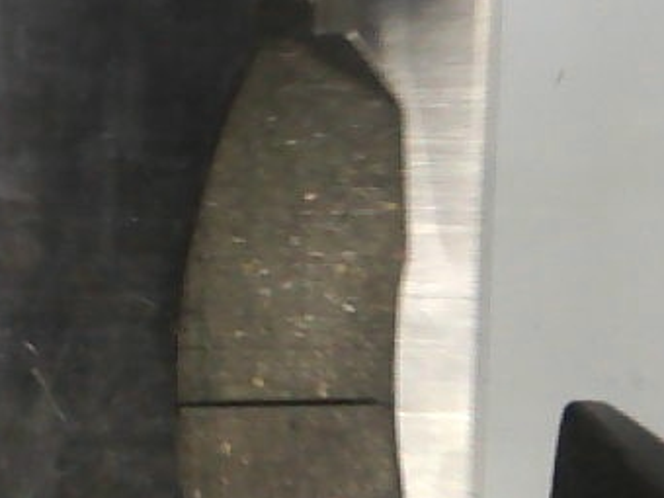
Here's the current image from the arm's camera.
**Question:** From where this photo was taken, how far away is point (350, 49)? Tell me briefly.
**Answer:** The camera depth at point (350, 49) is 14.8 cm.

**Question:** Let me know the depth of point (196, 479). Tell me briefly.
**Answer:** The range from the camera to point (196, 479) is 15.1 cm.

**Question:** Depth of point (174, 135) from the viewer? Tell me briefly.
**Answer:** Point (174, 135) is at a depth of 15.4 cm.

